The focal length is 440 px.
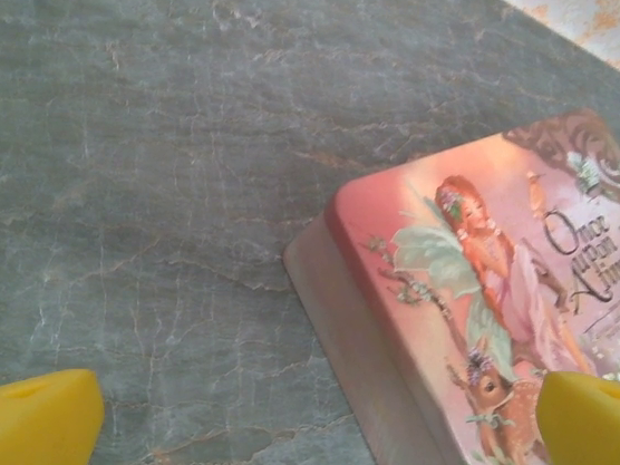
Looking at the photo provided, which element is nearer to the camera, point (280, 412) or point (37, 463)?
point (37, 463)

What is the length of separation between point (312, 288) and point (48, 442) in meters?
0.18

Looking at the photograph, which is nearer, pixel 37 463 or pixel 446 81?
pixel 37 463

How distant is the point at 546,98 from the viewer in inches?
17.92

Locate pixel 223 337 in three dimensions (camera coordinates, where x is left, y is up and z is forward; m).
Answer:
(0.048, -0.058, 0.244)

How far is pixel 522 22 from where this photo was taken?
492 millimetres

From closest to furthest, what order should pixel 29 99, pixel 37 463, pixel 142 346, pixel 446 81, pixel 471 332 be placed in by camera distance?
1. pixel 37 463
2. pixel 471 332
3. pixel 142 346
4. pixel 29 99
5. pixel 446 81

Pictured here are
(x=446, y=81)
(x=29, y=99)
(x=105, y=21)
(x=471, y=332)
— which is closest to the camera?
(x=471, y=332)

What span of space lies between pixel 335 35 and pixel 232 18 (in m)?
0.09

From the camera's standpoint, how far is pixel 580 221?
264 mm

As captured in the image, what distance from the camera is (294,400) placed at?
9.68 inches

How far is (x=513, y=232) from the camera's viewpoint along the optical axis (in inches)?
9.35

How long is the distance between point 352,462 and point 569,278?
0.16 meters

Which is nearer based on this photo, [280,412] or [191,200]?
[280,412]

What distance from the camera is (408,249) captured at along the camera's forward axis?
206 mm

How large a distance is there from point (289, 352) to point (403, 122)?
0.21 metres

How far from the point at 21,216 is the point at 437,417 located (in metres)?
0.23

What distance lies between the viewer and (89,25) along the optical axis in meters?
0.28

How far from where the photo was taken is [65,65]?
0.27m

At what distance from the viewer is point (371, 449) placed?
0.25 metres

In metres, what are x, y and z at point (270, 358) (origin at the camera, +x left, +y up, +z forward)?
(0.022, -0.072, 0.249)

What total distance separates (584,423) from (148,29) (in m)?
0.32

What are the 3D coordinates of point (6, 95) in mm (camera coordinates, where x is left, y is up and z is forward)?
(171, 77, 246)
